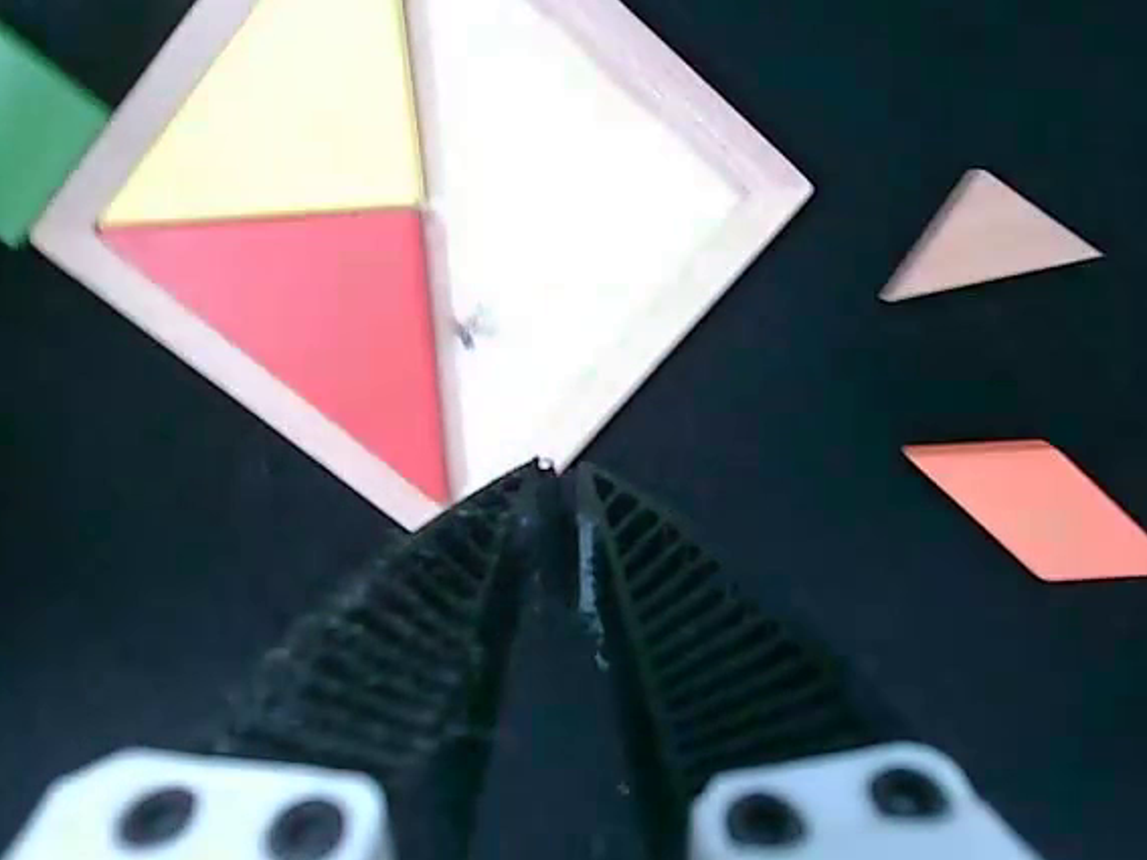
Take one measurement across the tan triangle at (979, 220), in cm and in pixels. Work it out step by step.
Actual size ≈ 2.7 cm
Opposite edges: (969, 169), (992, 280)
Apparent size = sqrt((992 - 969)^2 + (280 - 169)^2) = 113 px
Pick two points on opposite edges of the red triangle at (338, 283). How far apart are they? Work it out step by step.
Actual size ≈ 4.8 cm
Opposite edges: (270, 371), (394, 211)
Apparent size = sqrt((394 - 270)^2 + (371 - 211)^2) = 202 px
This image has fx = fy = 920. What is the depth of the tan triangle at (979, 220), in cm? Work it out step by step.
Distance from the camera = focal length * actual size / apparent size = 920 * 2.7 / 113 = 22.0 cm
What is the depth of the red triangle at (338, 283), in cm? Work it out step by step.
Distance from the camera = focal length * actual size / apparent size = 920 * 4.8 / 202 = 21.9 cm
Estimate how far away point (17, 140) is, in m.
0.195
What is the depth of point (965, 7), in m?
0.205
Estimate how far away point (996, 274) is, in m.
0.217
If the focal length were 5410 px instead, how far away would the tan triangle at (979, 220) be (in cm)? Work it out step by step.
Distance from the camera = focal length * actual size / apparent size = 5410 * 2.7 / 113 = 129.3 cm
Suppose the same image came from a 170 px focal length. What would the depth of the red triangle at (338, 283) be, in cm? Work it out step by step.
Distance from the camera = focal length * actual size / apparent size = 170 * 4.8 / 202 = 4.0 cm
